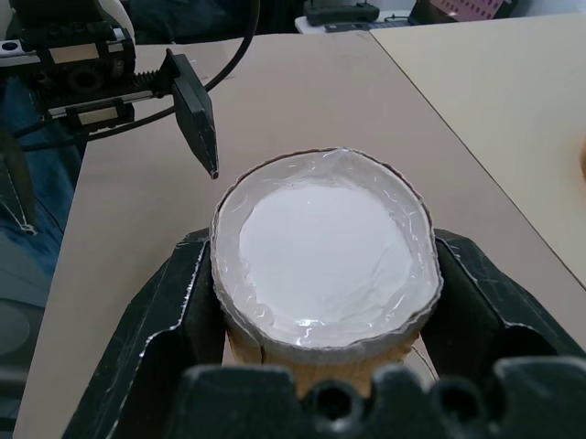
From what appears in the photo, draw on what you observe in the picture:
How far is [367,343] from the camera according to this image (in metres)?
0.07

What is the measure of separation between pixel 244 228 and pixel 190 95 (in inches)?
4.10

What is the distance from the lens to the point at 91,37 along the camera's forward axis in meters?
0.16

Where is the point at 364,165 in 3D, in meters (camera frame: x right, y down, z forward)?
(0.020, -0.014, 0.092)

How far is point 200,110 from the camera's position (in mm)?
160

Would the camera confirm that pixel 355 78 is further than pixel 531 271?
Yes

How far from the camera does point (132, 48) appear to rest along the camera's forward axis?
17.1cm

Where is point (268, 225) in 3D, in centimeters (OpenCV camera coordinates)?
(-0.5, 0.1, 8.6)

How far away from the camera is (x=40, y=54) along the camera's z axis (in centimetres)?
15.4

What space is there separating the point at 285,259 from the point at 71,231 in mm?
280

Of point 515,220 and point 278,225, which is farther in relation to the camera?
point 515,220

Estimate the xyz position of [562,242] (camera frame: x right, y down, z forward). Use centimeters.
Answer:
(23.2, 2.0, 30.1)

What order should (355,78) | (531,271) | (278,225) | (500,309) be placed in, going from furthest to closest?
1. (355,78)
2. (531,271)
3. (278,225)
4. (500,309)

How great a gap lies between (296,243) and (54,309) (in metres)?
0.24

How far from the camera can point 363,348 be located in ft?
0.22

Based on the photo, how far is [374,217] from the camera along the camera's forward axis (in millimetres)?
87

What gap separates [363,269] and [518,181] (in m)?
0.35

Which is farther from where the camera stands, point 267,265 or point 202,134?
point 202,134

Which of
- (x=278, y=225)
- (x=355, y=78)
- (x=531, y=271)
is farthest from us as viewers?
(x=355, y=78)

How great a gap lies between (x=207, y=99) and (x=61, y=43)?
0.07 m

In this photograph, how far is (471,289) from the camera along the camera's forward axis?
67mm

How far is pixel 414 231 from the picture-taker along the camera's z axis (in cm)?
8.2

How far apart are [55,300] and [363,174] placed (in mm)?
256
